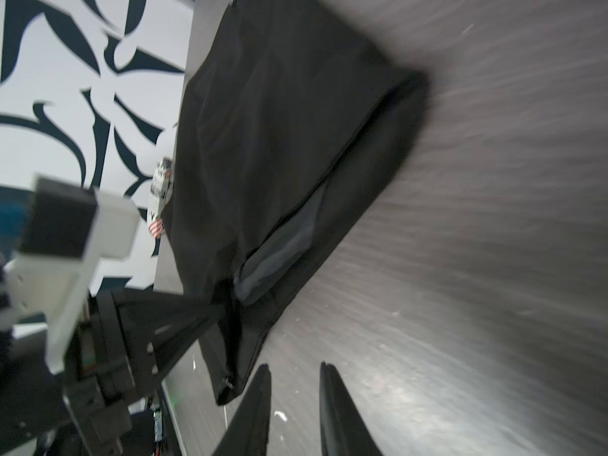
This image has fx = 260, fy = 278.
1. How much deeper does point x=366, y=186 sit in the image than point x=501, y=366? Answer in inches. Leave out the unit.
1.5
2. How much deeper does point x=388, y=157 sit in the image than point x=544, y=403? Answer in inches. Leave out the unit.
1.7
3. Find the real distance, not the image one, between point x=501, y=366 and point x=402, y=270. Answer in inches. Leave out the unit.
2.1
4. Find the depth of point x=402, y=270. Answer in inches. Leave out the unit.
5.5
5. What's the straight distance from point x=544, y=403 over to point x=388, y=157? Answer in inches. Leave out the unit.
4.4
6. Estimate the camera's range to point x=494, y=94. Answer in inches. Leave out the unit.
4.6
